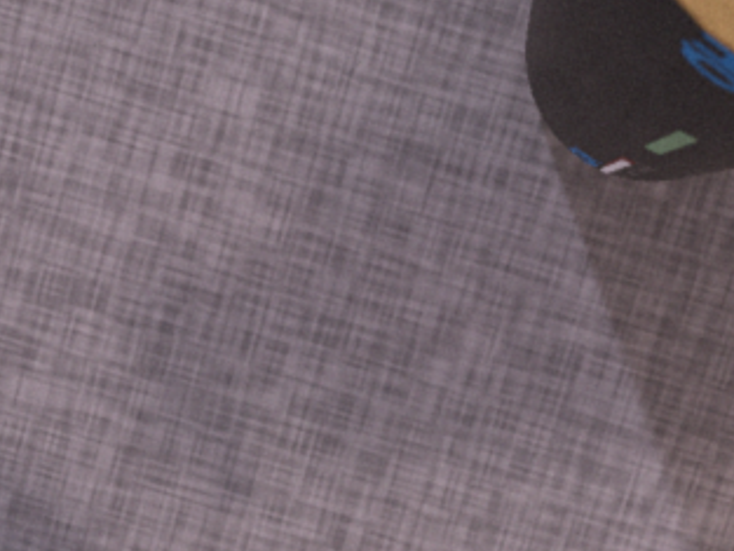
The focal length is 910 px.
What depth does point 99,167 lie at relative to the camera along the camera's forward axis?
0.205m

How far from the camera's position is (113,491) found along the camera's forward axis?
0.210 metres

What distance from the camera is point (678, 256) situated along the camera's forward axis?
189 mm

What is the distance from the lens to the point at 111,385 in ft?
0.684

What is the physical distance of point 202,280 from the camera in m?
0.204

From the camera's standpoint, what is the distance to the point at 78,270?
208 mm

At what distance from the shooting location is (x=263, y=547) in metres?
0.206
